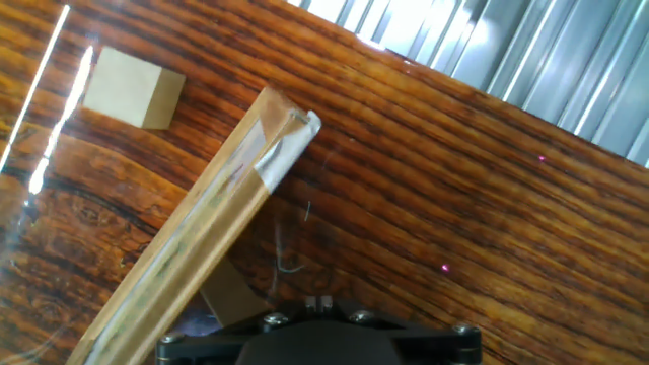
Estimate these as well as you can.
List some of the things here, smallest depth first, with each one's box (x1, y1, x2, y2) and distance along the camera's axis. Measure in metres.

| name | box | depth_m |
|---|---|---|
| beige wooden block | [200, 260, 268, 327] | 0.372 |
| beige wooden block | [83, 47, 186, 129] | 0.414 |

